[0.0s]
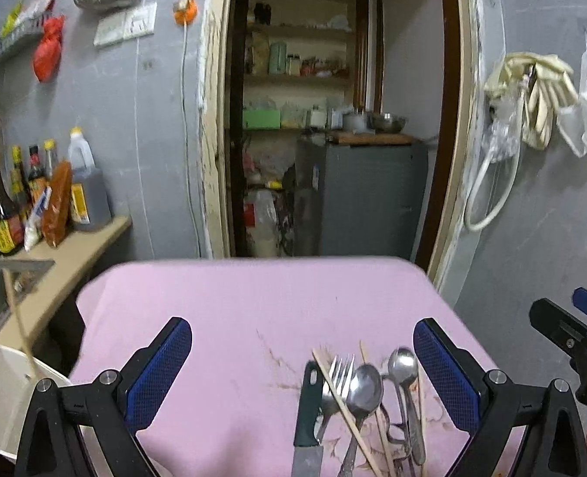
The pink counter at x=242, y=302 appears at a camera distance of 33.4 cm.
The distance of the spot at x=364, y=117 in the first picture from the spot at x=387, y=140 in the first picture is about 25.9 cm.
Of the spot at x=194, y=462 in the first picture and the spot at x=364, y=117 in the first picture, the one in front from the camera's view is the spot at x=194, y=462 in the first picture.
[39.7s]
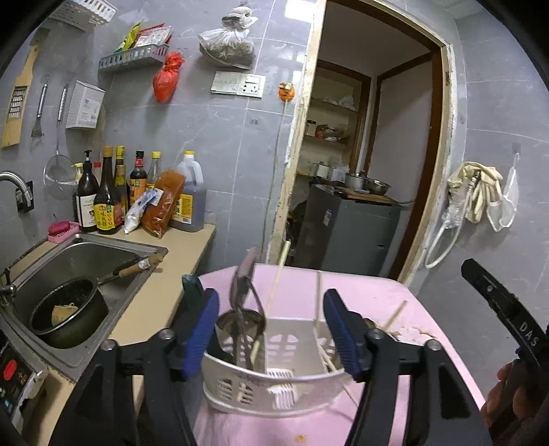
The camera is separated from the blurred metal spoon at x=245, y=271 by 15.2 cm.
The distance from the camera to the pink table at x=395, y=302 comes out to 47.2 cm.
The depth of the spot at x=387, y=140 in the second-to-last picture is 101.7 cm.
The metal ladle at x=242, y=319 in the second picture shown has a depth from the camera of 17.5 cm.
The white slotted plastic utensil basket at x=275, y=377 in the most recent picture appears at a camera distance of 15.0 cm.
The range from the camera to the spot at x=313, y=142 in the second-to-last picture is 111.1 cm.
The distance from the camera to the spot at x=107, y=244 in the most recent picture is 47.1 cm.
